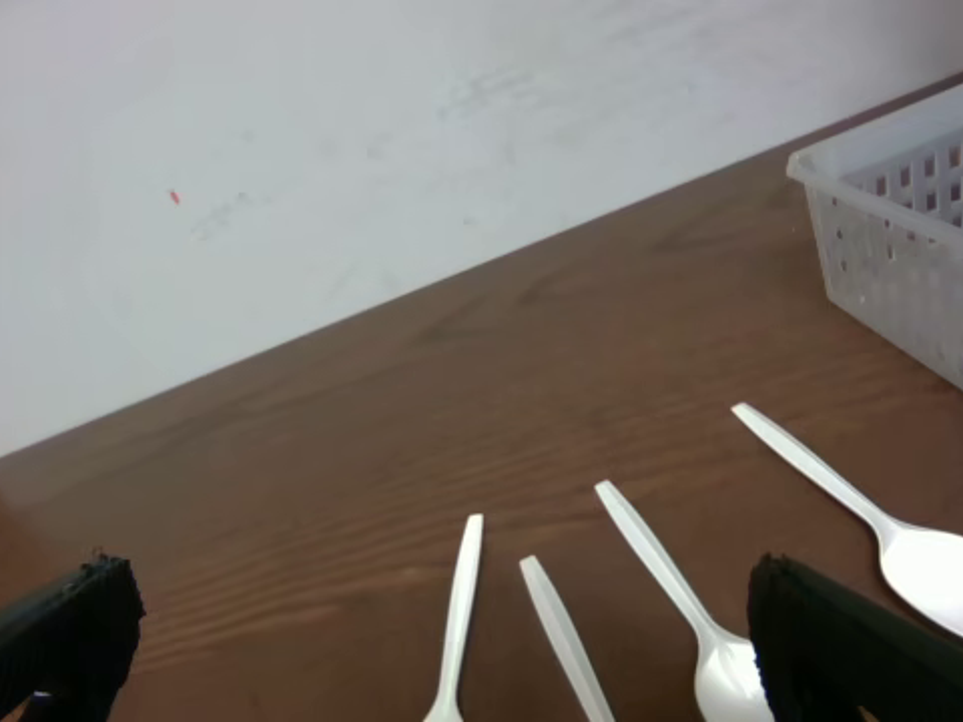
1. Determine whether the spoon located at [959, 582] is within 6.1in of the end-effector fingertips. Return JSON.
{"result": false}
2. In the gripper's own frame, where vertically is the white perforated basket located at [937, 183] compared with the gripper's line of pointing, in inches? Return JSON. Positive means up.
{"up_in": 0.2}
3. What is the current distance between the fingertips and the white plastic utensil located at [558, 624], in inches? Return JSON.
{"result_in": 7.9}
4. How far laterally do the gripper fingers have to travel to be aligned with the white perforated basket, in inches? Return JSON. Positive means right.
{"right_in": 10.8}
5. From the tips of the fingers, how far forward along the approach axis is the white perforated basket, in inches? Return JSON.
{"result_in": 11.4}
